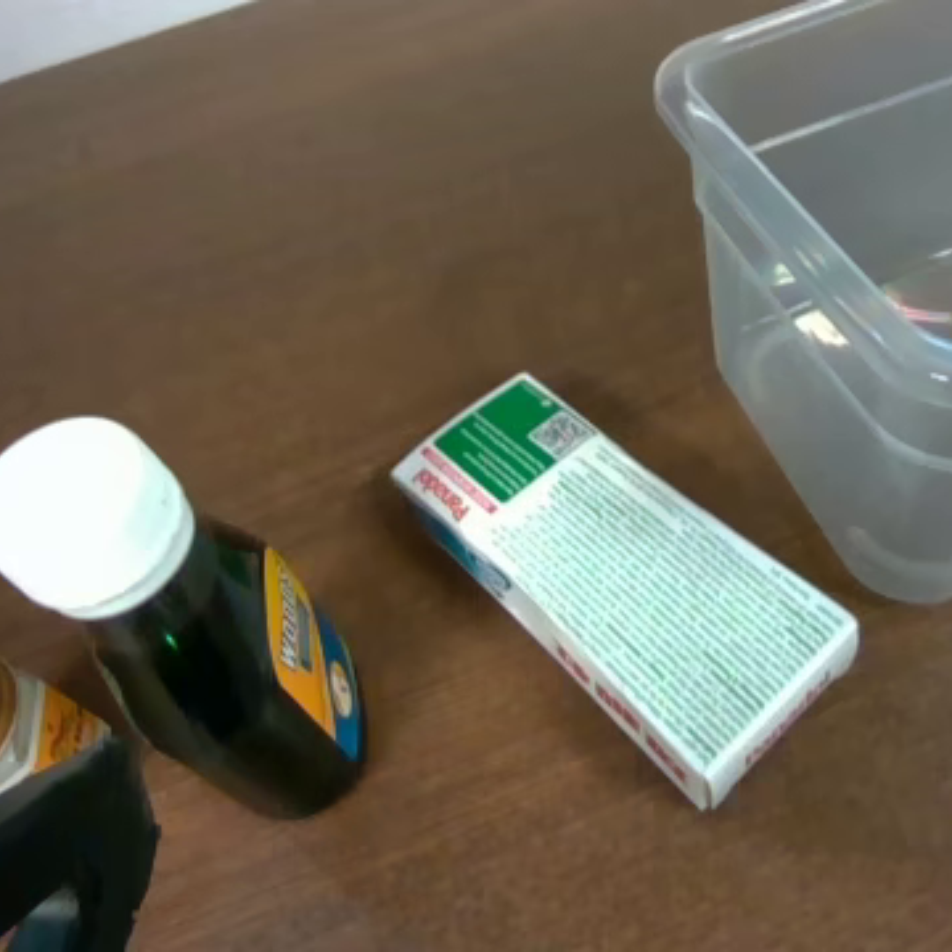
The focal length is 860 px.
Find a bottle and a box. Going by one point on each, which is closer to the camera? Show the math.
Bottle: at (226, 659), depth ≈ 16.4 cm
Box: at (694, 635), depth ≈ 19.8 cm
Compare the depths: 16.4 < 19.8
Closer: bottle
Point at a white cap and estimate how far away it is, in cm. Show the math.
Position in the image: (78, 501)
Opposite edges: (10, 446), (154, 590)
Apparent size = sqrt((154 - 10)^2 + (590 - 446)^2) = 204 px
Real size ≈ 3.5 cm
Depth = focal length * real size / apparent size = 860 * 3.5 / 204 = 14.8 cm
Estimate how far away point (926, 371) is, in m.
0.16
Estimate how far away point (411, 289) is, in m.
0.33
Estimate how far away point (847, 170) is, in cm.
26.7
